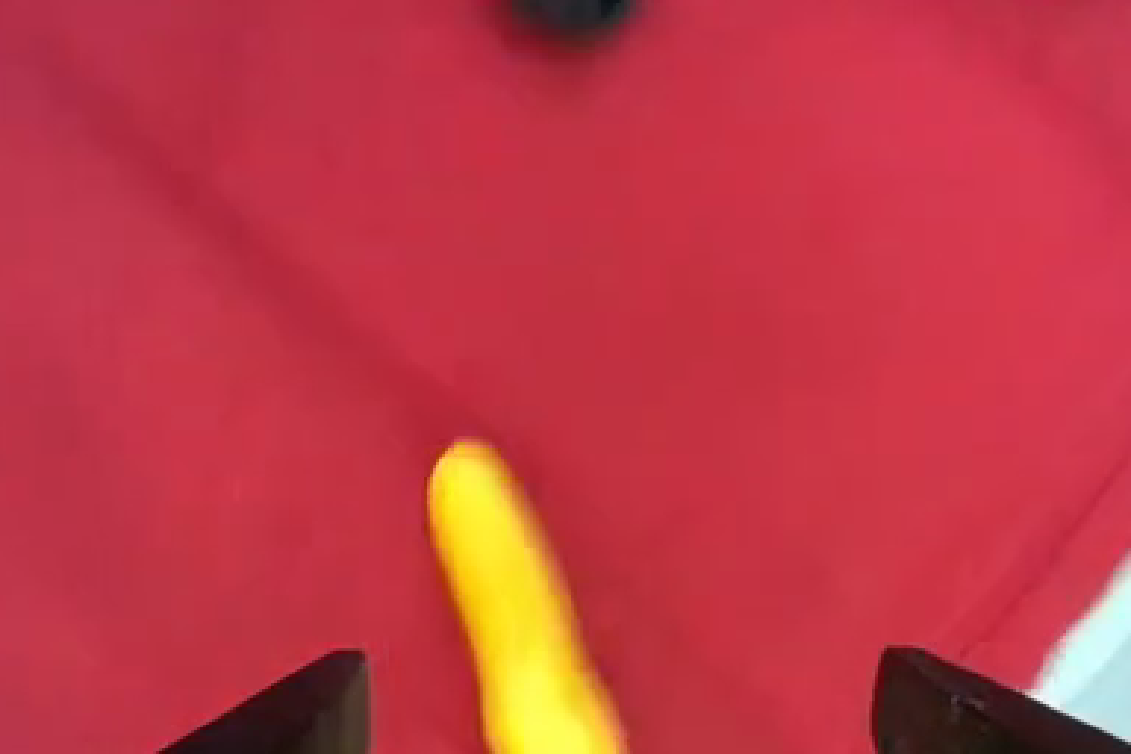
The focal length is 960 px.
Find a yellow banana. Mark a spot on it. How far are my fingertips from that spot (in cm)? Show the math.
Where the fingertips would meet: at (596, 689), depth ≈ 11.0 cm
Yellow banana: at (549, 723), depth ≈ 13.7 cm
Forward = object depth - fingertip depth = 13.7 - 11.0 = 2.7 cm
Right of the fingertips ≈ -0.4 cm
Down from the fingertips ≈ 1.0 cm
Total distance = √(forward² + right² + down²) = √(2.7² + (-0.4)² + 1.0²) = 2.9 cm
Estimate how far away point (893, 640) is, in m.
0.16
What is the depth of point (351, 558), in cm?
13.9
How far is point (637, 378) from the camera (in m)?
0.15
